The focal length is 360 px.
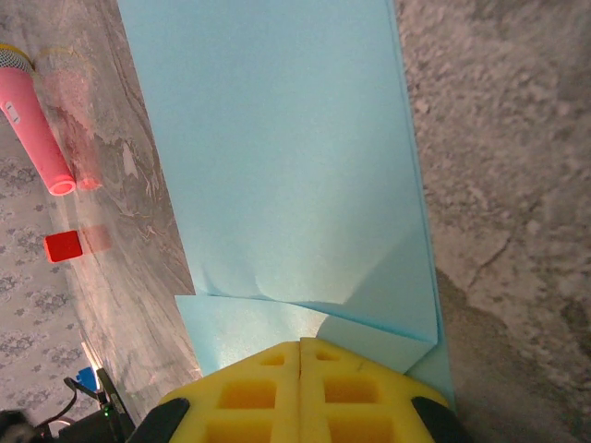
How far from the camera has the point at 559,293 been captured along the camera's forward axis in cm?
4.7

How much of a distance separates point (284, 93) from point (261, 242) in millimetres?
41

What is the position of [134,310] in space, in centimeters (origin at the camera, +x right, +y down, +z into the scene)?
(-11.6, 6.4, 25.7)

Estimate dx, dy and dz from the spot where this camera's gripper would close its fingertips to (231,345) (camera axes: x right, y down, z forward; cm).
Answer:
(-2.5, 1.1, 4.0)

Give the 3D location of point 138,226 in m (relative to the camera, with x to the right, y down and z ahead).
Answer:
(-0.087, 0.003, 0.198)

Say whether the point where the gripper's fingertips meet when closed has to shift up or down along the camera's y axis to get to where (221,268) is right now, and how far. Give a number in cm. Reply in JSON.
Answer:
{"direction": "up", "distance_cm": 1.9}

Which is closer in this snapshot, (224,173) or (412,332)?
(412,332)

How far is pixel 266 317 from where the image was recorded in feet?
0.356

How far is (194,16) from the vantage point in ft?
0.335

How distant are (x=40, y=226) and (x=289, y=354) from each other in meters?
0.697

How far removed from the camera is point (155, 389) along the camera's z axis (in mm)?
266

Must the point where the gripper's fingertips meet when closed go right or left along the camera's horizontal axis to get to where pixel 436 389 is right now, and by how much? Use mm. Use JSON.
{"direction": "right", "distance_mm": 25}

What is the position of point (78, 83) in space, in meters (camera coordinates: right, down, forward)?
(-0.141, -0.090, 0.232)

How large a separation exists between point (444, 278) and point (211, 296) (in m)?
0.098

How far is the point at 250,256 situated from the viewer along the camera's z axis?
0.107 m

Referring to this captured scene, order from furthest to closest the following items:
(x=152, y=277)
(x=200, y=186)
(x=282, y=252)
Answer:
(x=152, y=277)
(x=200, y=186)
(x=282, y=252)

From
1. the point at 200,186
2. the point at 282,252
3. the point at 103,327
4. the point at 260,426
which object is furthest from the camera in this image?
the point at 103,327

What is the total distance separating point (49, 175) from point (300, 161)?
323 millimetres

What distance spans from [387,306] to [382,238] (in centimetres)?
1.4

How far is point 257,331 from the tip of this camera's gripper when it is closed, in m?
0.026

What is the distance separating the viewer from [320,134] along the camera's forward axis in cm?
7.4

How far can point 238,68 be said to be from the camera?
9.2cm

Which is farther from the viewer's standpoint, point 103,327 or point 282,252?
point 103,327

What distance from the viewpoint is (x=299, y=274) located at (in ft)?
0.298

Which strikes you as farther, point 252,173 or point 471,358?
point 252,173

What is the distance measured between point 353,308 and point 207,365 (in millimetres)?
104

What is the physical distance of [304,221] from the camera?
0.085 metres
